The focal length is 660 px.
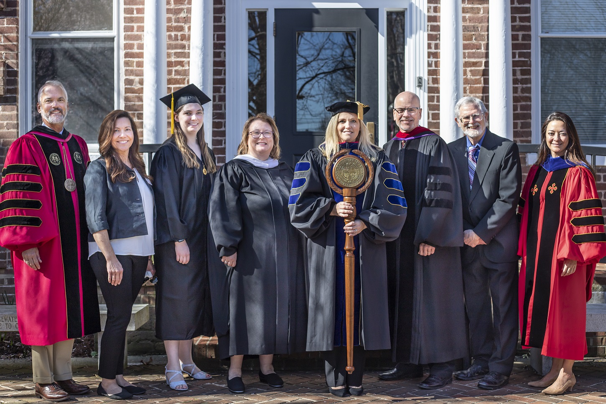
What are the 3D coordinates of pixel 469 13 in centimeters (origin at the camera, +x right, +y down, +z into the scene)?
(175, -197, 690)

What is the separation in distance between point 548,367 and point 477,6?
3.78m

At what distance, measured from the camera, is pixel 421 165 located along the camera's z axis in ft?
16.1

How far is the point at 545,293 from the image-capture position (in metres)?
4.77

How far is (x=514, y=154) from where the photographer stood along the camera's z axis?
4934mm

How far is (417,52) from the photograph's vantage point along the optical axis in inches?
275

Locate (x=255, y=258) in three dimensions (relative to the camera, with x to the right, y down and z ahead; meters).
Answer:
(-0.34, 0.41, 4.75)

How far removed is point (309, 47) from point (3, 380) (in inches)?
168

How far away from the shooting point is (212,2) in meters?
6.56

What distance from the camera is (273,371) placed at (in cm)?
501

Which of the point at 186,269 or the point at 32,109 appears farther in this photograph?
the point at 32,109

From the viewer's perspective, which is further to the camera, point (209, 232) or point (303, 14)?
point (303, 14)

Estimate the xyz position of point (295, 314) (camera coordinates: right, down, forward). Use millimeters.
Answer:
(-56, 811, 4742)

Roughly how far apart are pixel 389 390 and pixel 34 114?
483cm

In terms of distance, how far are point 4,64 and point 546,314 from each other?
19.0 ft

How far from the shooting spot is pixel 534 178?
4.96m

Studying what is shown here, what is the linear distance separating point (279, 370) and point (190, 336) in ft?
3.15

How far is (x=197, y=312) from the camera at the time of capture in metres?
4.87

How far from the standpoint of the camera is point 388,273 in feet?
16.1

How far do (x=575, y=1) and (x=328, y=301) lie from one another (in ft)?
15.6

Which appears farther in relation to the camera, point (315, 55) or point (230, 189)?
point (315, 55)
